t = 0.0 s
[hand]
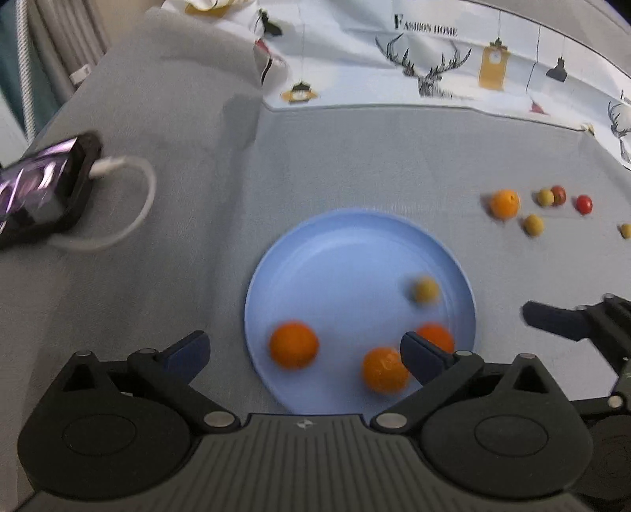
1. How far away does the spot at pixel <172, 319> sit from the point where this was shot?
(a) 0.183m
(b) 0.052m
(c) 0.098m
a
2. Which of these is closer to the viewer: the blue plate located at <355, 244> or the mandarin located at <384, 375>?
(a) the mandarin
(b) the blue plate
a
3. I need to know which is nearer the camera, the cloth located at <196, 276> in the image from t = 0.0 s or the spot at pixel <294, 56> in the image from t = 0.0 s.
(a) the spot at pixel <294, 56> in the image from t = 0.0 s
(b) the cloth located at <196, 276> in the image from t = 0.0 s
b
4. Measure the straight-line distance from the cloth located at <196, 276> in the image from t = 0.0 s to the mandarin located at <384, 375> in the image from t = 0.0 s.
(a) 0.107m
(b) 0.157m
b
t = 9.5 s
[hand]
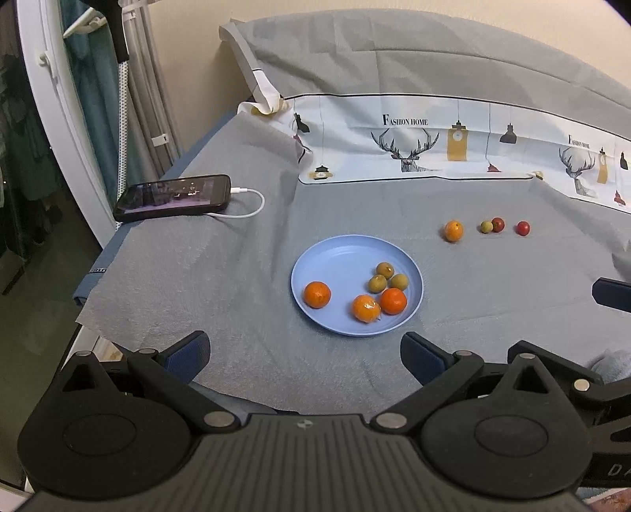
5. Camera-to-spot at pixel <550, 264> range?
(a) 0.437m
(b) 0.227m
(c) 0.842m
a
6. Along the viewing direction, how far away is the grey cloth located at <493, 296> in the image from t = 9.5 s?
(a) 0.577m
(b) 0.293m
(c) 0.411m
c
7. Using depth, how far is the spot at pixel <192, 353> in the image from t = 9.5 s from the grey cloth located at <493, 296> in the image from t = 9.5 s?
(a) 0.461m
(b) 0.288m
a
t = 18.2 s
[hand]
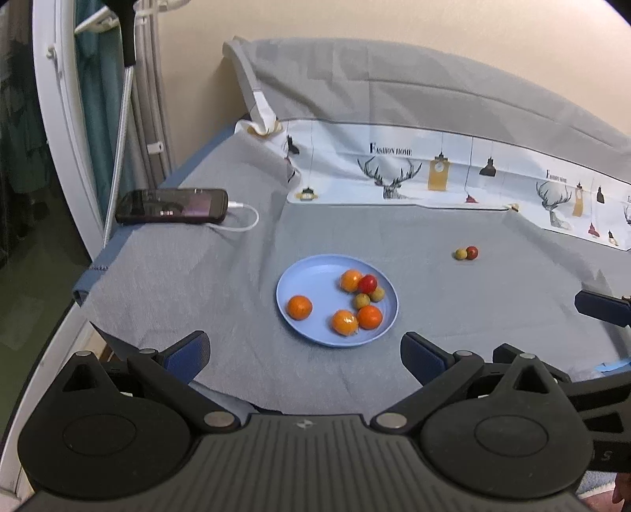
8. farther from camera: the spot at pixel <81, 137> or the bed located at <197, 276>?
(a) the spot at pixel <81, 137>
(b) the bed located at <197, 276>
a
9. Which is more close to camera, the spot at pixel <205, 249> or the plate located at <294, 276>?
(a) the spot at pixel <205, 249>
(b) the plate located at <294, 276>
a
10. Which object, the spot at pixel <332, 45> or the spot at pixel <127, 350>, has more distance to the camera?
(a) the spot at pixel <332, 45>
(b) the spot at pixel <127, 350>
a
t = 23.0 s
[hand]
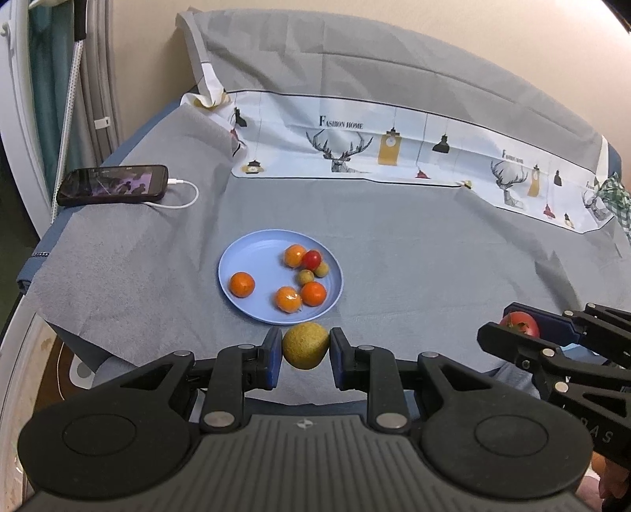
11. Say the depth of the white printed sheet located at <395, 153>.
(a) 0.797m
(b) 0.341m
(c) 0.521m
a
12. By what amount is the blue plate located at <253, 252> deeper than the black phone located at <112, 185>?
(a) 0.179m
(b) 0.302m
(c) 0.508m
a
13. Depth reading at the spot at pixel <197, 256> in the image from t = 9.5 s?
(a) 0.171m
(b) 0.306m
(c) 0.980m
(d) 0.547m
b
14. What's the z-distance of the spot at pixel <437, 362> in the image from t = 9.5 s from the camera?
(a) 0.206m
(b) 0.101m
b
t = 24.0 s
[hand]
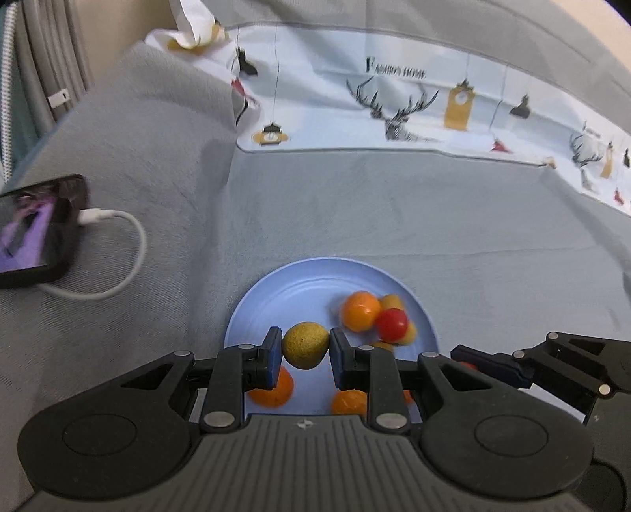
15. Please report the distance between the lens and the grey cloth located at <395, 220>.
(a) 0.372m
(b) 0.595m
a
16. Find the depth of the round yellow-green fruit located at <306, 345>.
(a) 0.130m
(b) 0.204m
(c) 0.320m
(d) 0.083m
a
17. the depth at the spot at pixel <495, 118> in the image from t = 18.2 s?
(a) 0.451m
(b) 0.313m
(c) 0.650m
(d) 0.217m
c
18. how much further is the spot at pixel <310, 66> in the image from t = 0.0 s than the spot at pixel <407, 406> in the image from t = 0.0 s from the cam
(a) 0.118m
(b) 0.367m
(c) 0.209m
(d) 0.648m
b
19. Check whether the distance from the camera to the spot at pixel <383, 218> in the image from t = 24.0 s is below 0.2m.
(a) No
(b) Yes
a
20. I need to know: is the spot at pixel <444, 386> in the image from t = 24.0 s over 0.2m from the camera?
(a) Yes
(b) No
b
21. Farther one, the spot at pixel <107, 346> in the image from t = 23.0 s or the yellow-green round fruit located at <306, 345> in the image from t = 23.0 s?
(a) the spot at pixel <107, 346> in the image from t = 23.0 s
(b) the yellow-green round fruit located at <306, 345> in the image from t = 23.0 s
a
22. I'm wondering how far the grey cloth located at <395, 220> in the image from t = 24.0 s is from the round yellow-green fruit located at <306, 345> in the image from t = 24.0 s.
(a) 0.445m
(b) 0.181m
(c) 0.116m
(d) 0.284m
d
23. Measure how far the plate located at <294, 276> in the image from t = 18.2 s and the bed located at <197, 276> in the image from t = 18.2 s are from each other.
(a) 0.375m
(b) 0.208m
b
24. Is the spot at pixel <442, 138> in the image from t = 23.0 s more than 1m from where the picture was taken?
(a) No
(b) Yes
a
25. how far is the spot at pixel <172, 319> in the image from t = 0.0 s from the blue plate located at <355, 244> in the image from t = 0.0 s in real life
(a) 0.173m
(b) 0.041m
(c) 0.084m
a
